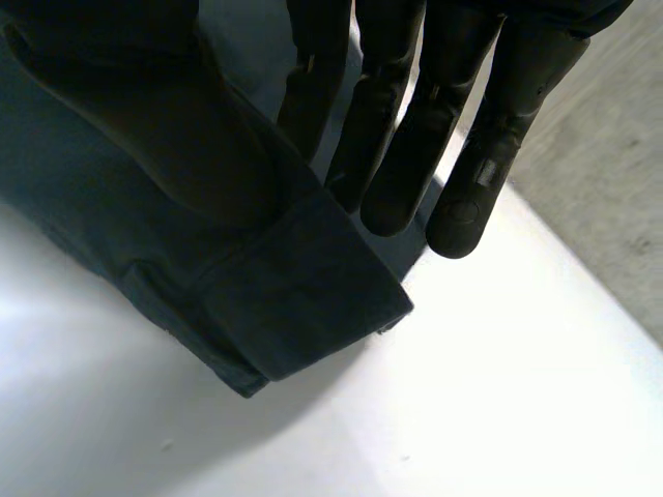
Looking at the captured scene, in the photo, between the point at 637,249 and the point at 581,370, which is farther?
the point at 637,249

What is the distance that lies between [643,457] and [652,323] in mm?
290

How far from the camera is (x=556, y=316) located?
1.379 ft

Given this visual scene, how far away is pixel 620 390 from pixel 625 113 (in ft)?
1.220

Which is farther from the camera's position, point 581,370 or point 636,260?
point 636,260

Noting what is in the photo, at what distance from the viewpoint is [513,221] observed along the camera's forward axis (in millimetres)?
553

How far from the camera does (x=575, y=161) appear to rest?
58.8cm

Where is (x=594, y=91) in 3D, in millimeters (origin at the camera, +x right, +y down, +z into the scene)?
(371, -214, 563)

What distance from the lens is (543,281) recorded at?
0.467 m

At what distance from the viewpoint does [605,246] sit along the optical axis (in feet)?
1.886

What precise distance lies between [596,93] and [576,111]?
0.101 feet

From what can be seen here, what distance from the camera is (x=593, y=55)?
559 millimetres

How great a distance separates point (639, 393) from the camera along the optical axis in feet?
1.347

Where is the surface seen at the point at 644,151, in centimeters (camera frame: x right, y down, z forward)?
(41.8, -12.3, 53.3)

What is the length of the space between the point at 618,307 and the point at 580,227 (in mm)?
121

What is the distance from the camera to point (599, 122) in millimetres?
562

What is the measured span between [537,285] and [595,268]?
210mm

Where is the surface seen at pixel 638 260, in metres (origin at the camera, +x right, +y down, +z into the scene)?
(0.424, 0.021, 0.551)

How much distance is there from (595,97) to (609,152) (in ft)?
0.260

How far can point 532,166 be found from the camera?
628 millimetres
